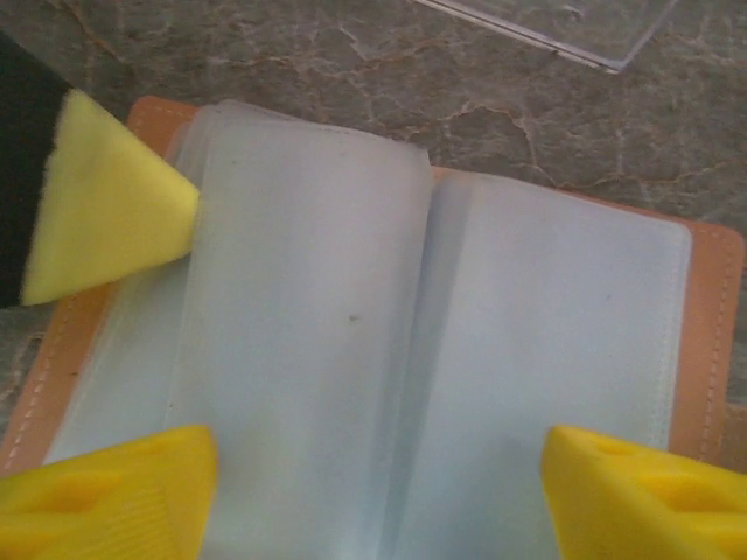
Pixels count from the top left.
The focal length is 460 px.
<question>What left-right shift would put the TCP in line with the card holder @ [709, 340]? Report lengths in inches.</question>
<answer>The side-to-side move that centers the gripper on the card holder @ [709, 340] is 3.3in to the right.</answer>
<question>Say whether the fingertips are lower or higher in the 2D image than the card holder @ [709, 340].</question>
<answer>The fingertips are lower in the 2D image.</answer>
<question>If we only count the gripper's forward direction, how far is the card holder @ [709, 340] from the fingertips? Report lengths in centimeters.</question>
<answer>Depth-wise, along the approach, the card holder @ [709, 340] lies in front of the fingers by 2.6cm.</answer>
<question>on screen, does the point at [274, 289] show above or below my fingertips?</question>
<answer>The point at [274, 289] appears above the fingertips in the image.</answer>
